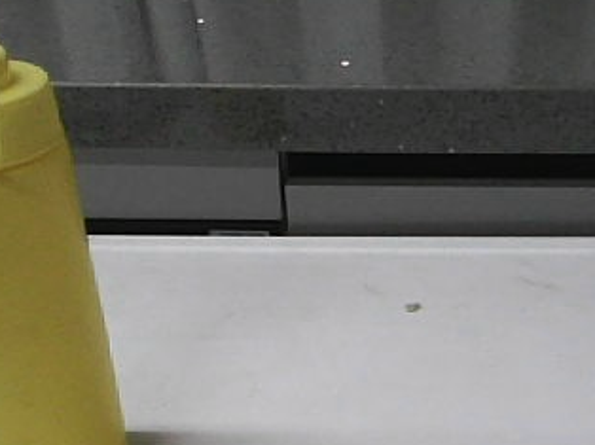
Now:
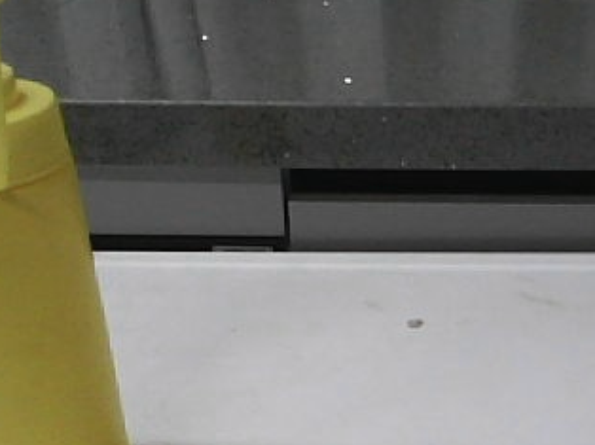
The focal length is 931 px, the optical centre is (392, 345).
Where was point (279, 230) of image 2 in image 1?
[276, 214]
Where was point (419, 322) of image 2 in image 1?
[417, 306]
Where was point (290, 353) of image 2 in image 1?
[288, 337]
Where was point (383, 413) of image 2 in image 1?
[381, 397]
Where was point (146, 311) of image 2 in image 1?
[143, 295]
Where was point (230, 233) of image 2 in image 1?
[227, 218]
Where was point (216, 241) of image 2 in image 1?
[213, 225]
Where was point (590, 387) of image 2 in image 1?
[588, 371]
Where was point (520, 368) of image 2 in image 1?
[518, 352]
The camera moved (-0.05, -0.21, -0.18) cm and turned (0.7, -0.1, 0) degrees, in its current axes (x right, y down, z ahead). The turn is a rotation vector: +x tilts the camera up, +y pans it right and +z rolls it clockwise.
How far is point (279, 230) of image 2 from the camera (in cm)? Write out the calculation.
Same point in image 1: (276, 214)
Lens distortion: small
With the camera's turn undone = (276, 214) rotated by (-0.7, 0.1, 0) degrees = (278, 226)
Parallax in y = 226 − 230 = -4 px, too small to triangulate
Depth by eye ≈ 59.6 cm
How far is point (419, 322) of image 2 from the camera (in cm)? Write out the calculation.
Same point in image 1: (417, 306)
Lens distortion: small
With the camera's turn undone = (417, 306) rotated by (-0.7, 0.1, 0) degrees = (419, 317)
Parallax in y = 317 − 322 = -5 px, too small to triangulate
Depth by eye ≈ 51.2 cm
